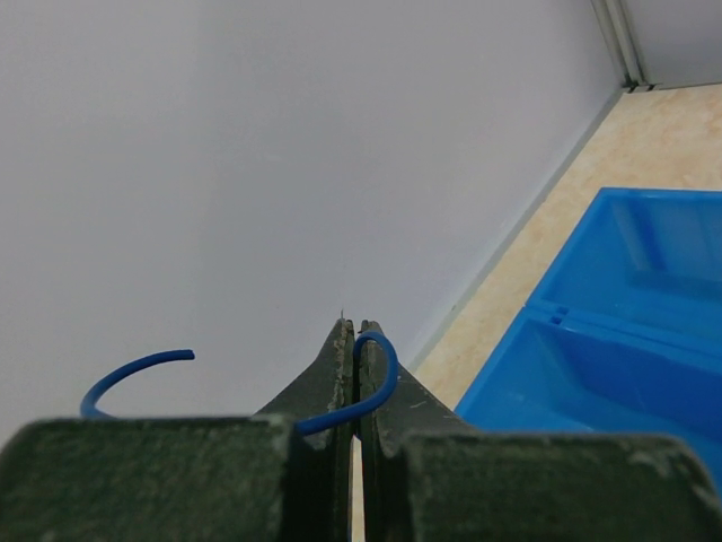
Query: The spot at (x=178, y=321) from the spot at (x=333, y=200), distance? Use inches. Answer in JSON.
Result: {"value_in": 8.2}
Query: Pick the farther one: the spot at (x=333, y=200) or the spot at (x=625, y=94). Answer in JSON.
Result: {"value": "spot at (x=625, y=94)"}
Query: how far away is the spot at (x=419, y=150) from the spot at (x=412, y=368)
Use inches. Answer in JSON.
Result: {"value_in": 11.0}
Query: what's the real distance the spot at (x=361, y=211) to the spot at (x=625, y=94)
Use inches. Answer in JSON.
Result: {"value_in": 18.9}
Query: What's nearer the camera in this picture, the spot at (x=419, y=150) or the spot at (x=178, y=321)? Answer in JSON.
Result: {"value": "spot at (x=178, y=321)"}
